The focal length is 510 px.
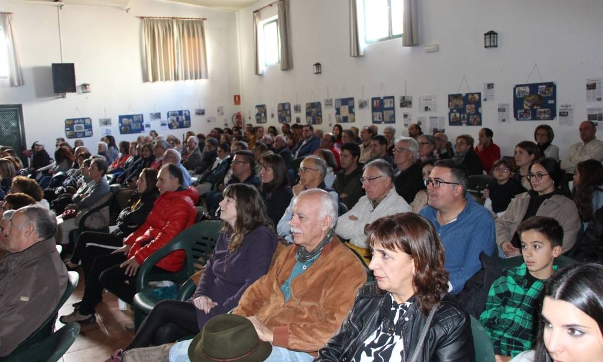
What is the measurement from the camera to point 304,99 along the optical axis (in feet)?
39.9

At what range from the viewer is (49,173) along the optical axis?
10.0 meters

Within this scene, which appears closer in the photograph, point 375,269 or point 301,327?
point 375,269

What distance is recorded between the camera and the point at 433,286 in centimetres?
177

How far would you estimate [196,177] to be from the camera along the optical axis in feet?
29.7

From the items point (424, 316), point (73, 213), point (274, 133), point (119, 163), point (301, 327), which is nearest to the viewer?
point (424, 316)

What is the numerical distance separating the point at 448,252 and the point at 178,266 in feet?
6.47

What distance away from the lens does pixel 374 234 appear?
1893mm

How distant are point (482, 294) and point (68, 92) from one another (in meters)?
12.5

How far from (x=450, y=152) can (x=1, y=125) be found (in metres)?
10.3

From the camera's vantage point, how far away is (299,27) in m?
11.9

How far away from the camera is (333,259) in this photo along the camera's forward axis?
7.68 feet

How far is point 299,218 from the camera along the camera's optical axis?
98.1 inches

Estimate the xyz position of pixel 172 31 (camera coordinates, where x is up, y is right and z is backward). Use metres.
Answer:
(4.02, -3.49, -13.80)

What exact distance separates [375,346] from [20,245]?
7.00 feet

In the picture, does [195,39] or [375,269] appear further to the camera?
[195,39]

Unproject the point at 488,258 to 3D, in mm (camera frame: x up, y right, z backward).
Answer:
(-394, 948, -2600)

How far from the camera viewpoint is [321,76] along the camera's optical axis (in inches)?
451

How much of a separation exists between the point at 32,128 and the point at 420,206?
37.4 ft

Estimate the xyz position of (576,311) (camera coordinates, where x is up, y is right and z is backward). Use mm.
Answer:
(-328, 692, -1286)

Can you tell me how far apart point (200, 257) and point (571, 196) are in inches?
112

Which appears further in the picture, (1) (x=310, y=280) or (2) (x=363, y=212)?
(2) (x=363, y=212)

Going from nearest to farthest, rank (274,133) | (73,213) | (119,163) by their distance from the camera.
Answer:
1. (73,213)
2. (119,163)
3. (274,133)
